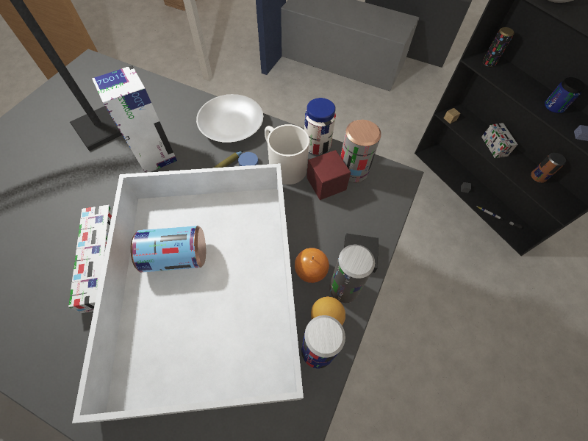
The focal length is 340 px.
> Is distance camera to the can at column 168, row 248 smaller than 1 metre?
yes
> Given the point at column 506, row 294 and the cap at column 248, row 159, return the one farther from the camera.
the point at column 506, row 294
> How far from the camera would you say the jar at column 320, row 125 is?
around 0.675 metres
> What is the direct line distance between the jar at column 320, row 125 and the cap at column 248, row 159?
around 0.171 metres
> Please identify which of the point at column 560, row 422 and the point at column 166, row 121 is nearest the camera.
the point at column 166, row 121
